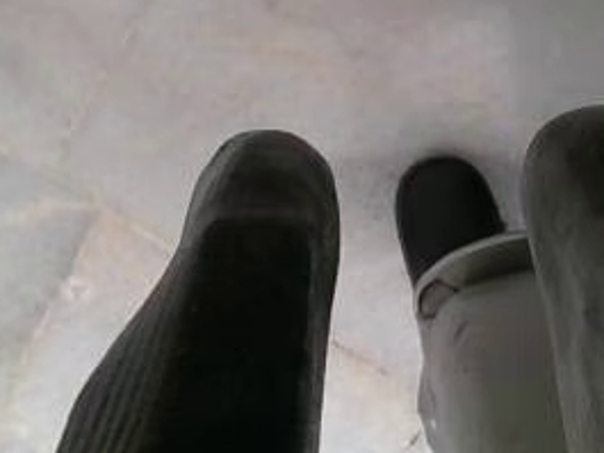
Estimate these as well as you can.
Distance of point (290, 94) from camera < 130 cm?
[A] No [B] Yes
Answer: B
How much distance separates the camera from point (427, 151)?
[A] 38 cm [B] 63 cm [C] 23 cm
Answer: B
Give me the range from the camera to point (400, 135).
[A] 129 cm [B] 264 cm [C] 63 cm [D] 541 cm
Answer: C
More than 20 cm between the camera and point (589, 124)?
[A] Yes [B] No
Answer: B
Along the viewing direction, how far away is point (322, 28)?
[A] 17 cm [B] 33 cm [C] 119 cm [D] 62 cm
Answer: D
Let me check the distance from point (400, 135) to point (10, 322).
[A] 60 cm [B] 31 cm [C] 118 cm
Answer: B
